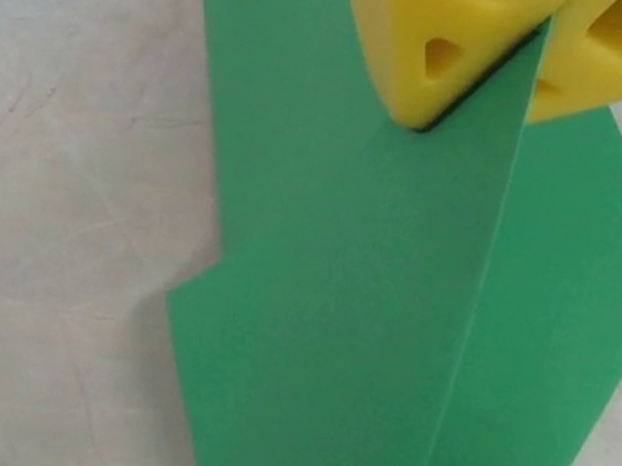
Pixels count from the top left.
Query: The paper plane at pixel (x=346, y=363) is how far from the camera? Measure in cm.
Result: about 10.1cm
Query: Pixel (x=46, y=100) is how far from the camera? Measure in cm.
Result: about 17.6cm
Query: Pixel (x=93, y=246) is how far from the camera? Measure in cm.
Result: about 15.5cm
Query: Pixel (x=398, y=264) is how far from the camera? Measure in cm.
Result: about 9.5cm
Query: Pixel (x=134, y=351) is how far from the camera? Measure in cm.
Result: about 14.3cm
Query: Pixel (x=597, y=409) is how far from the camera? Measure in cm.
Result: about 13.7cm
